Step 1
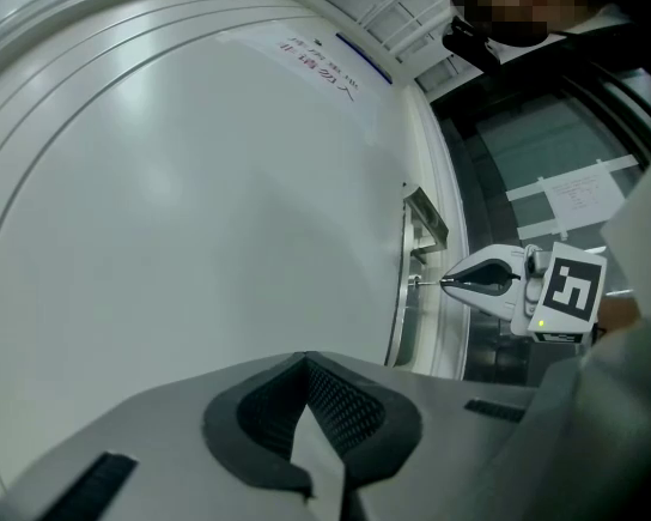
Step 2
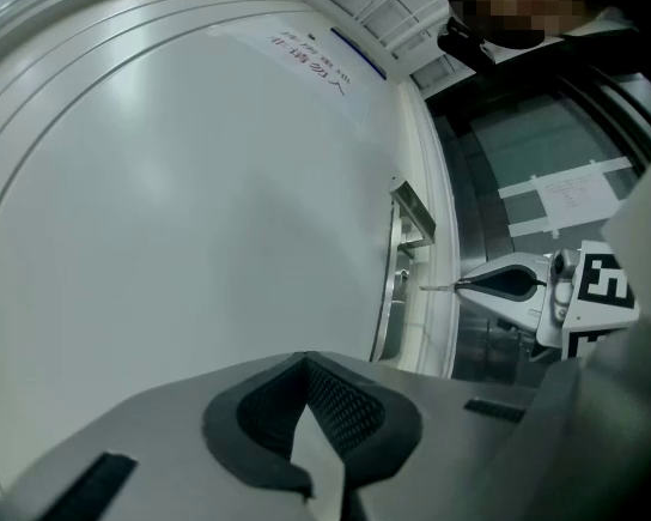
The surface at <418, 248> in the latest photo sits 33.0 centimetres from the camera.
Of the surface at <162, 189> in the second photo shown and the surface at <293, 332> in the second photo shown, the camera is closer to the surface at <162, 189> in the second photo shown.
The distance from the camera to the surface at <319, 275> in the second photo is 19.0 centimetres.
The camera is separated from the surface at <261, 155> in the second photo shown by 16.2 centimetres.
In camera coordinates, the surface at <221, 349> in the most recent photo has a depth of 11.8 centimetres.
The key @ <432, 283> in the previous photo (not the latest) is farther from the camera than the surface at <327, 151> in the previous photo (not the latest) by 8.3 centimetres.
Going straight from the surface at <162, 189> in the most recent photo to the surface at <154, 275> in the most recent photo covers 6.6 centimetres.
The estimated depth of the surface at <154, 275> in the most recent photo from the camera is 9.4 centimetres.
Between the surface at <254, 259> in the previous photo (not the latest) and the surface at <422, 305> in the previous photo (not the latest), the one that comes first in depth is the surface at <254, 259> in the previous photo (not the latest).
